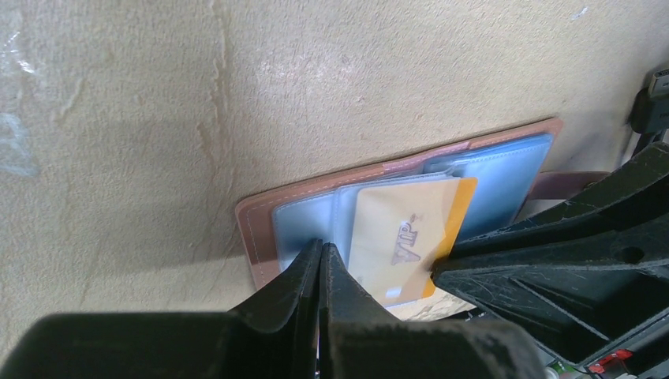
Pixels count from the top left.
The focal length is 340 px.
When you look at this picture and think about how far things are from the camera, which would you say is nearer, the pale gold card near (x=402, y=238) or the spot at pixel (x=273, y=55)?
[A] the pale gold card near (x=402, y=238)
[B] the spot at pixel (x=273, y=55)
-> B
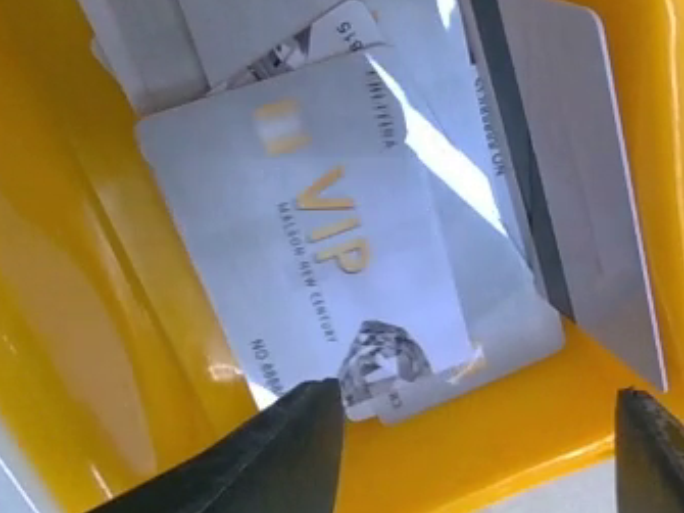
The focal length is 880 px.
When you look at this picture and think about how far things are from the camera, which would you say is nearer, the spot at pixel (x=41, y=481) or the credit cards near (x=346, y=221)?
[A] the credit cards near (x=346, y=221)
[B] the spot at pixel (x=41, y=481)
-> B
